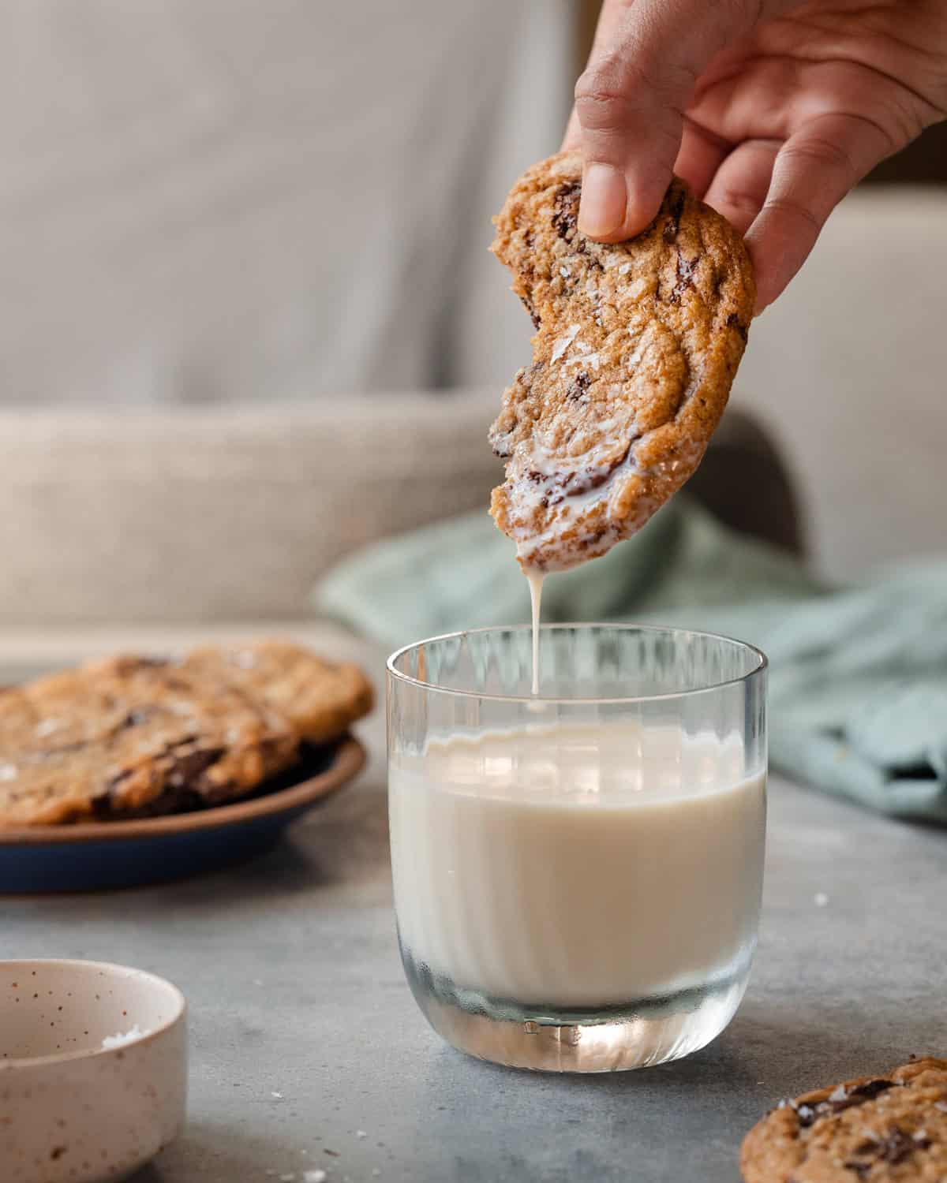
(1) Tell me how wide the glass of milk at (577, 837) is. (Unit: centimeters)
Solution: 7.9
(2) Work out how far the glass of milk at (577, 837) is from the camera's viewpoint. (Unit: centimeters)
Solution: 47.2
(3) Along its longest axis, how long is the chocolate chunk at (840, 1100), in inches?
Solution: 0.8
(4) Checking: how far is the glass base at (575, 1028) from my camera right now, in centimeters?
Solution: 47.9
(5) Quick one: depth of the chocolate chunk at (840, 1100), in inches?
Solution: 17.5
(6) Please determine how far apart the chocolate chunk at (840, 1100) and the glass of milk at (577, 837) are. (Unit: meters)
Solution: 0.076
